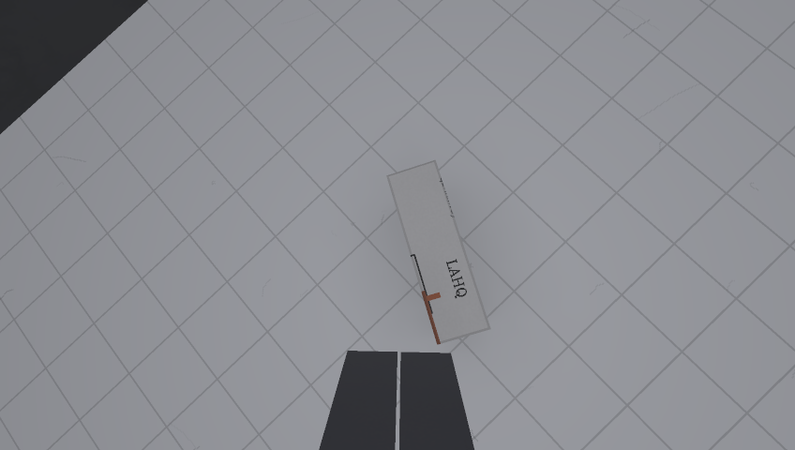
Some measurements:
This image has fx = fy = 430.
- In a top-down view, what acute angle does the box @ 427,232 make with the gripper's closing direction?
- 72 degrees
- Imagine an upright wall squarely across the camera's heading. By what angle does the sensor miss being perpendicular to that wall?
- 12 degrees
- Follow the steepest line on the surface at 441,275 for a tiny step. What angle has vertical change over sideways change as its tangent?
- 0 degrees
